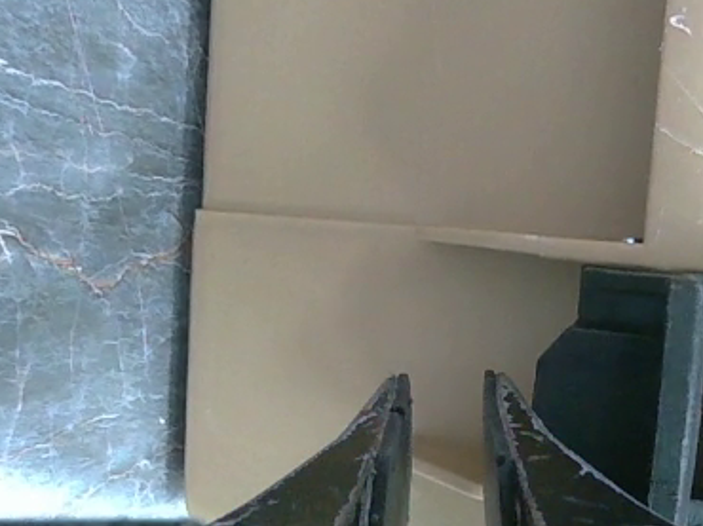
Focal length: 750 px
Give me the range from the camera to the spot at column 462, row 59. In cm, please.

18.7 centimetres

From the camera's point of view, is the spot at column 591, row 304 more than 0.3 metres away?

no

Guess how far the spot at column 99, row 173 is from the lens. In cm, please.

22.4 centimetres

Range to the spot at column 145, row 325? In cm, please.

24.2 centimetres

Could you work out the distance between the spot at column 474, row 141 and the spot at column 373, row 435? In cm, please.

9.8 centimetres

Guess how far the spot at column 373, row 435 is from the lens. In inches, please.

4.3 inches

